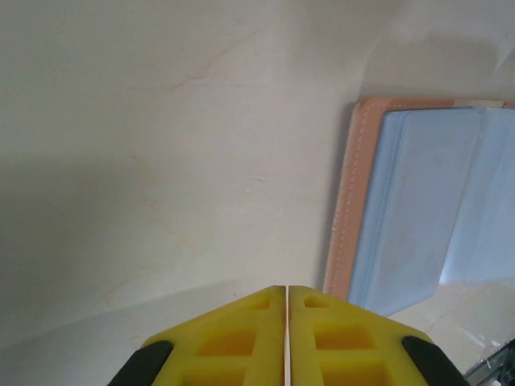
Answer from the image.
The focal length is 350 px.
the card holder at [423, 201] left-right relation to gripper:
Right
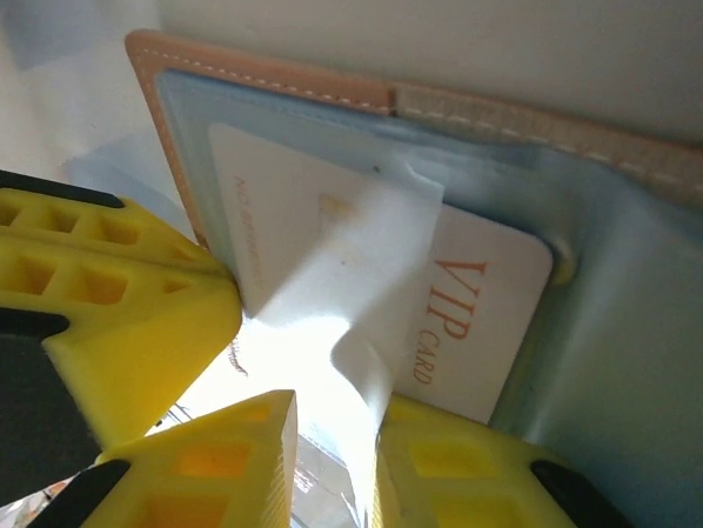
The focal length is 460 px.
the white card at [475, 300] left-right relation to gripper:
Right
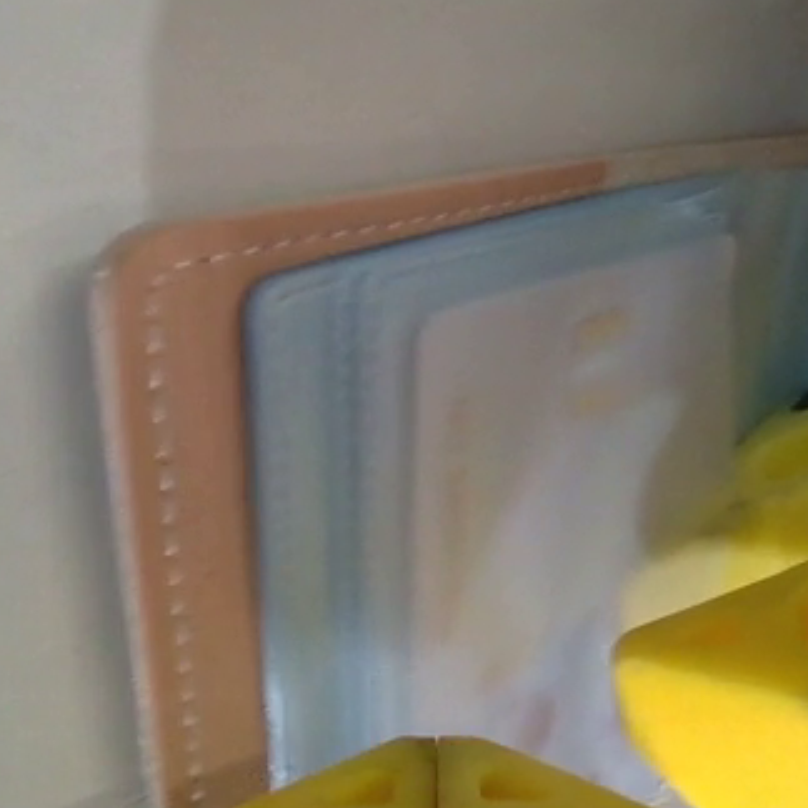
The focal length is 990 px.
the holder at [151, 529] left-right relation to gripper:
Left
